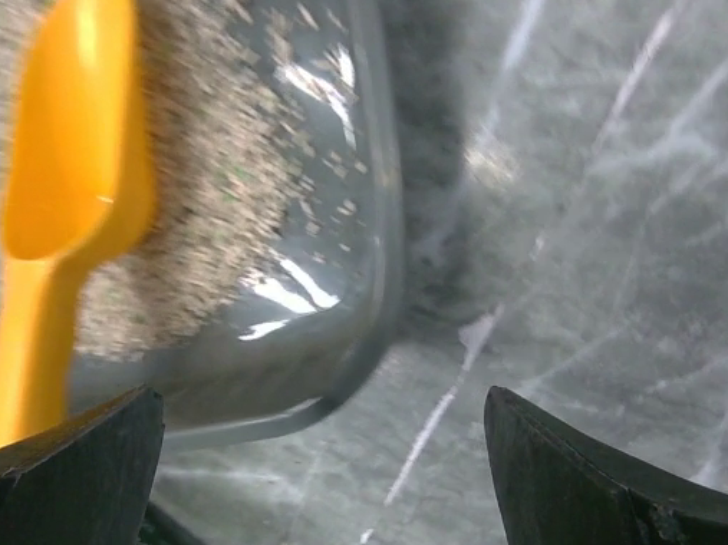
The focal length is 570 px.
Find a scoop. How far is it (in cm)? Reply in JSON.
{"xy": [78, 194], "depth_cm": 21.4}
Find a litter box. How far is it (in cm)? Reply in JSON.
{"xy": [285, 354], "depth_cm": 24.8}
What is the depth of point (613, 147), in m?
0.187
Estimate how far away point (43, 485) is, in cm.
9.1
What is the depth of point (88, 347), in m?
0.289
